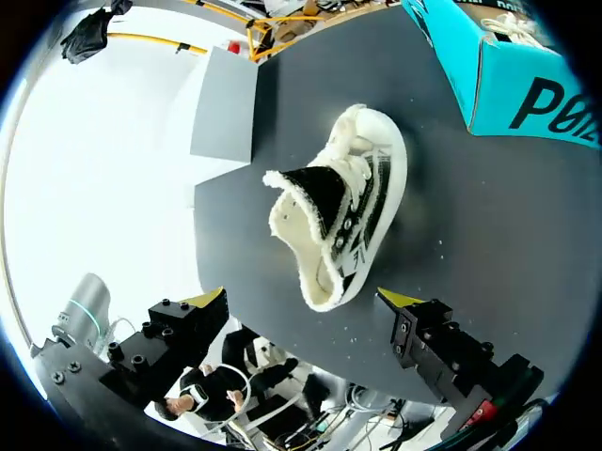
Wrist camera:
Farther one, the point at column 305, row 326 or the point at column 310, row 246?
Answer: point at column 305, row 326
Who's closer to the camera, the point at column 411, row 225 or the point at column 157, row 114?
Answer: point at column 411, row 225
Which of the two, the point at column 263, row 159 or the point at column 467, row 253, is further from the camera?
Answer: point at column 263, row 159
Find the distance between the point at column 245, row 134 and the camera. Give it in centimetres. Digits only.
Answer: 39.1
